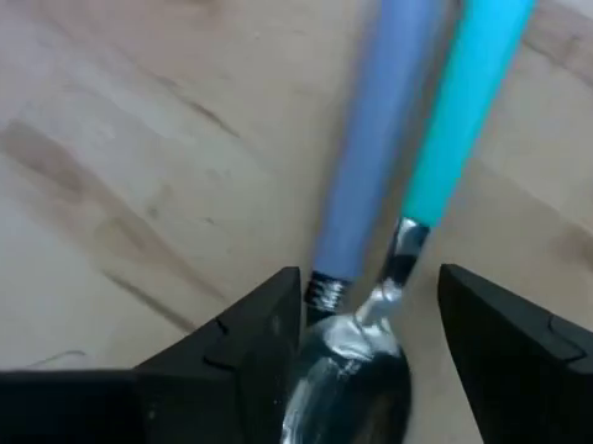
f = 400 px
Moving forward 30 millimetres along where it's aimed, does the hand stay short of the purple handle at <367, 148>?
No

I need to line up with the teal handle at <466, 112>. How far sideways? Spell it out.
Right by nineteen millimetres

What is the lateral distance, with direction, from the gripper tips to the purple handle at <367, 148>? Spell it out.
Left by four millimetres

